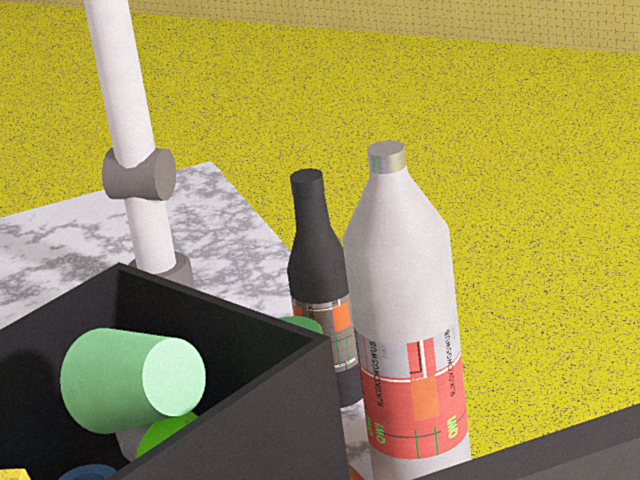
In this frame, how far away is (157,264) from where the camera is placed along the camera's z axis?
1.779 meters

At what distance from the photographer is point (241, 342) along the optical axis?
1420mm

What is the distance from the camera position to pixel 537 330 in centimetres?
311.7

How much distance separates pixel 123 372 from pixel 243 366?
158 mm

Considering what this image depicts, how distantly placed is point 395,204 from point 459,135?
2649 mm

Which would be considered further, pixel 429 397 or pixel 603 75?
pixel 603 75

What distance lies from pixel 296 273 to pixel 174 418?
19.8 cm

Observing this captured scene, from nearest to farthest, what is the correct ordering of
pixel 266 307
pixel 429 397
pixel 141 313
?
1. pixel 429 397
2. pixel 141 313
3. pixel 266 307

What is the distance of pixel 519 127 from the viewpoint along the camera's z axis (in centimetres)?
395.0

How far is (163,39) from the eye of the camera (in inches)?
189.16

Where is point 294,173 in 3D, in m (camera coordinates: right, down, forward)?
(-0.023, -0.060, 1.498)

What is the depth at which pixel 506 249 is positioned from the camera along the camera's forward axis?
3416mm

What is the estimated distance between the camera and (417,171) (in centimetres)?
380.2

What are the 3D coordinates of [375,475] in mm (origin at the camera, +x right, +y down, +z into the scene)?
(49, 206, 1454)

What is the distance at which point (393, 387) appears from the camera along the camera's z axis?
1.383 meters

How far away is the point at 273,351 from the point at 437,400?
0.470 feet
